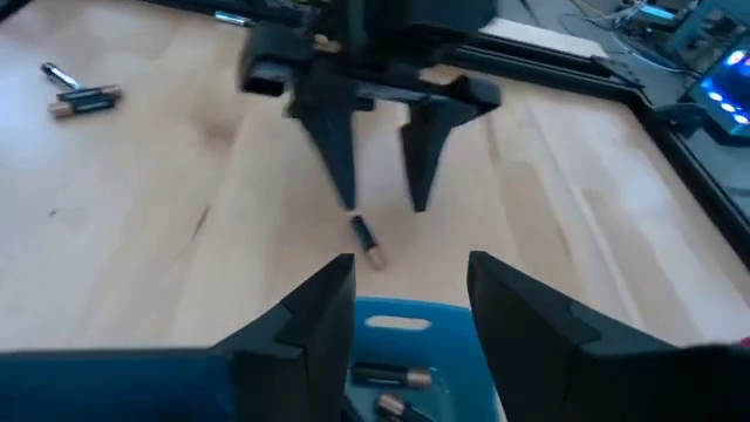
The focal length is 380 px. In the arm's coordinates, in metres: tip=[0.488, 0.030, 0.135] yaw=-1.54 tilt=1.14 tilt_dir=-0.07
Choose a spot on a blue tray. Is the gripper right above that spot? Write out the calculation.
Blue tray: pixel (438, 346)
Going straight down, the gripper lands at: (341, 417)
Offset right in the picture ≈ 0.046 m
Offset up in the picture ≈ 0.028 m
Picture right, in the arm's axes = (cos(yaw), sin(yaw)) = (cos(-1.54), sin(-1.54)) = (0.031, -1.000)
Picture up, in the arm's axes = (-sin(yaw), cos(yaw)) = (1.000, 0.031)
Move = offset right · picture right + offset up · picture up = 0.046 · (0.031, -1.000) + 0.028 · (1.000, 0.031) = (0.029, -0.045) m
Target = tip + move = (0.488, 0.030) + (0.029, -0.045) = (0.517, -0.015) m
Length of the move = √(0.029² + (-0.045)²) = 0.054 m
Lined up (within 0.02 m)? 0.054 ≥ 0.02, so no
